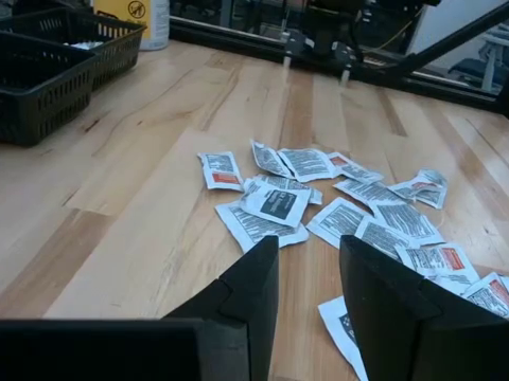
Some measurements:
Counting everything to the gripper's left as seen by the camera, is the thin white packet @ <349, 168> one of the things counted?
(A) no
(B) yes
A
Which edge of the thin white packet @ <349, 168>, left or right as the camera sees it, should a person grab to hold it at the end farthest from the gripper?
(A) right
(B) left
A
